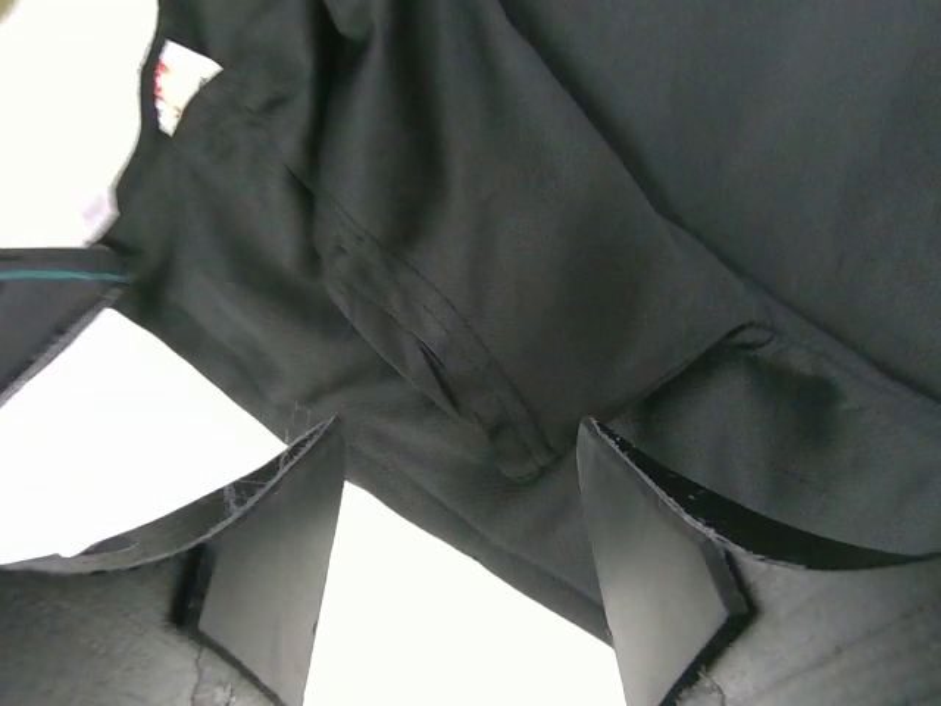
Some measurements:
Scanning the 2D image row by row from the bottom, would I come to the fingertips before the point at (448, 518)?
No
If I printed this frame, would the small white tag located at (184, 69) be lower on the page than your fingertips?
No
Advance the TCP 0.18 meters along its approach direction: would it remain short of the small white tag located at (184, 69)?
No
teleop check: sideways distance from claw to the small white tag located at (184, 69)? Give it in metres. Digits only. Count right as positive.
-0.091
